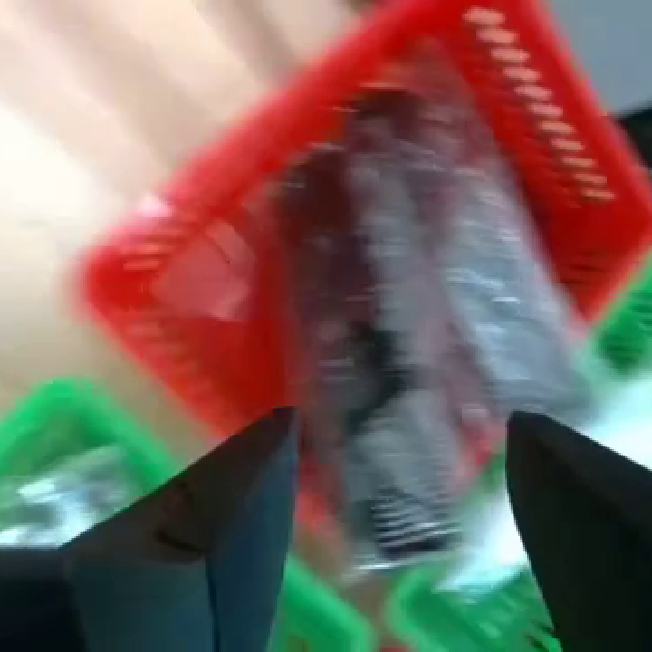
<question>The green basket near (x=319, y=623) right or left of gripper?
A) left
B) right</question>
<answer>A</answer>
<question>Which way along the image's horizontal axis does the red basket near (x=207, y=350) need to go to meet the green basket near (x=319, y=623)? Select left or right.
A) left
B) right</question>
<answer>B</answer>
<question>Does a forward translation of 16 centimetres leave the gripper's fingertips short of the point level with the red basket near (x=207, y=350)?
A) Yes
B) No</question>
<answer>B</answer>
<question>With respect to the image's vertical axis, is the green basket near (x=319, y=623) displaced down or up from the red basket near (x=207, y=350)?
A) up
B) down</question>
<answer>B</answer>
